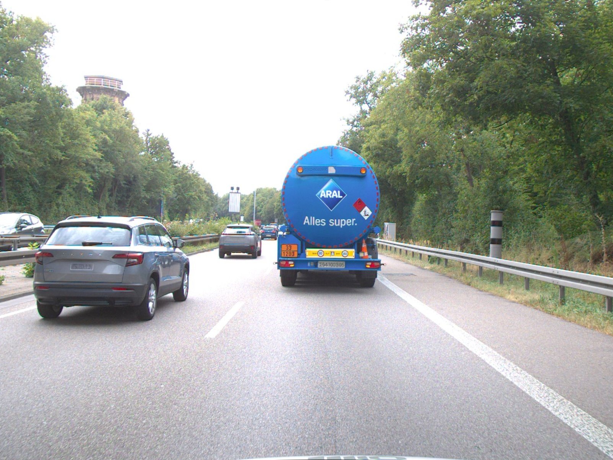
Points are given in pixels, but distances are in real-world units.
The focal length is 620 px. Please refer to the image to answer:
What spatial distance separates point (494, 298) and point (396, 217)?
138 ft

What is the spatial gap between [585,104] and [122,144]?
6638 cm

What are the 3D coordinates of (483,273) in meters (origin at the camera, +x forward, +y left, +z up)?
(18.54, -5.35, -1.26)

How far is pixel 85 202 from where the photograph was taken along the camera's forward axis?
71.1 metres

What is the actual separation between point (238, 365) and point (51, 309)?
2905 mm

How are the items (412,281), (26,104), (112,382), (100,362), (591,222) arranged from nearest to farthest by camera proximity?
(112,382), (100,362), (412,281), (591,222), (26,104)

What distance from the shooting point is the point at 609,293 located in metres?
10.4

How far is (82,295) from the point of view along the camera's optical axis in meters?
8.22

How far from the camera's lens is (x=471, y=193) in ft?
101

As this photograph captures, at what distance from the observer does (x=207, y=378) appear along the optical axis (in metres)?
6.38

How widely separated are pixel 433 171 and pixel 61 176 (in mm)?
37591

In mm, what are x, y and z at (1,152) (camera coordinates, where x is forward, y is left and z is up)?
(45214, 21981, 5328)

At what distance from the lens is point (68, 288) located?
27.1 ft

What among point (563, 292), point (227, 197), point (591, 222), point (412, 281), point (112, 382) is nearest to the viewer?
point (112, 382)

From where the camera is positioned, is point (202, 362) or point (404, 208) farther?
point (404, 208)

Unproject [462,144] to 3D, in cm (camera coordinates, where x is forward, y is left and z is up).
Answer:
(2981, -757, 395)

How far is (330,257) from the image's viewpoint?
1376 cm

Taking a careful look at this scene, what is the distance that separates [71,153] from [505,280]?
162ft

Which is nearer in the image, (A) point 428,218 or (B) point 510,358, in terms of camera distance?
(B) point 510,358

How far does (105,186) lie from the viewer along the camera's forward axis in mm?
76388

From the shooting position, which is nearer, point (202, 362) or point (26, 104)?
point (202, 362)

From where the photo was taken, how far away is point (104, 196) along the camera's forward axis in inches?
3059

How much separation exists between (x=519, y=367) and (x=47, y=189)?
183ft
